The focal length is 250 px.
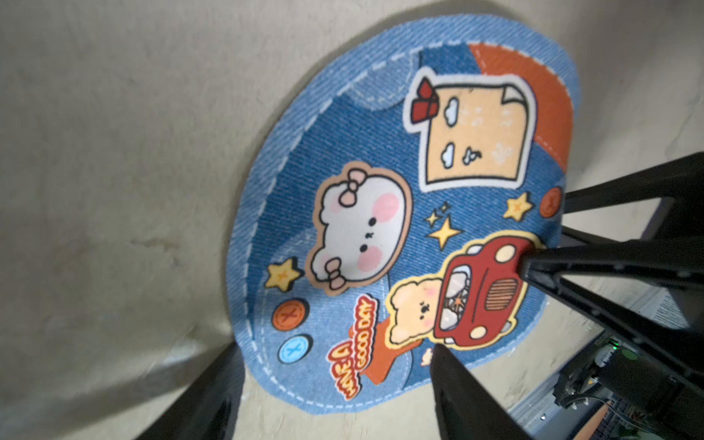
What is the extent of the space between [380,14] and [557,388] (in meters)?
0.447

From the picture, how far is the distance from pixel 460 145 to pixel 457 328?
0.300ft

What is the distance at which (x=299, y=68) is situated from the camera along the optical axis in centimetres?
6.2

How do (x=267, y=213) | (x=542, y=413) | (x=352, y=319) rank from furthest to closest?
(x=542, y=413), (x=352, y=319), (x=267, y=213)

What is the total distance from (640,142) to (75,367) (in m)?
0.296

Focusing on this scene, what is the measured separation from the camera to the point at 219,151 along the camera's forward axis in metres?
0.061

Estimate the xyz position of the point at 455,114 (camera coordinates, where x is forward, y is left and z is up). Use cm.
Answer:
(8.4, -3.4, 3.3)

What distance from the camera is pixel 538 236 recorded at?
129 millimetres

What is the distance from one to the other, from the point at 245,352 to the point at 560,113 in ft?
0.485

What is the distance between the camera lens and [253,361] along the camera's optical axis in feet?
0.294

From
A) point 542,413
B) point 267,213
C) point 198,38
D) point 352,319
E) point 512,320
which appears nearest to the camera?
point 198,38

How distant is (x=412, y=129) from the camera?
80mm

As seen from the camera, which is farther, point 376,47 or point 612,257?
point 612,257

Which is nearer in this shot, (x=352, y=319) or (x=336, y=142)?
(x=336, y=142)

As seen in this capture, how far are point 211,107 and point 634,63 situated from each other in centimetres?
19.8

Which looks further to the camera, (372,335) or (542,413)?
(542,413)

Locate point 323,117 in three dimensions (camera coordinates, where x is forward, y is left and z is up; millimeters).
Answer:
(69, 8, 26)

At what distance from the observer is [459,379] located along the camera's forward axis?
3.03 inches

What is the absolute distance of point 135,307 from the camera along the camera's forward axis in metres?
0.065

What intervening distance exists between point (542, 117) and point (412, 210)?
0.208ft

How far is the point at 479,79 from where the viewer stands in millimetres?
83

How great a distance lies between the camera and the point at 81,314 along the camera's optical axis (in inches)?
2.38

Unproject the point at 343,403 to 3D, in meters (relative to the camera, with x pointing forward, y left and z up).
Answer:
(0.122, 0.004, -0.082)
